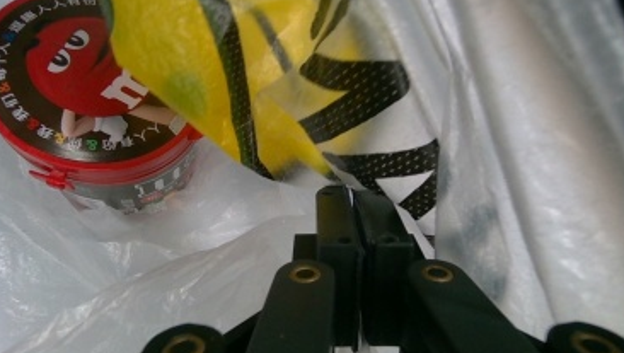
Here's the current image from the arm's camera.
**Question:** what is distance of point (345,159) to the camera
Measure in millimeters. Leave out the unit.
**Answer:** 95

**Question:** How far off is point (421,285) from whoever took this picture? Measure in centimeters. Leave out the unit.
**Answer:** 6.7

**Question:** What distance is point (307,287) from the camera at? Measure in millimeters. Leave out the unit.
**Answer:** 66

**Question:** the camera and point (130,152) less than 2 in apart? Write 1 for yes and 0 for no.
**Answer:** 0

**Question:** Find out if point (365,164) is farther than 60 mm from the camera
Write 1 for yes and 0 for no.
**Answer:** 1

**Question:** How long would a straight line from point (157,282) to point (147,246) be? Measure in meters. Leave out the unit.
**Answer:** 0.017

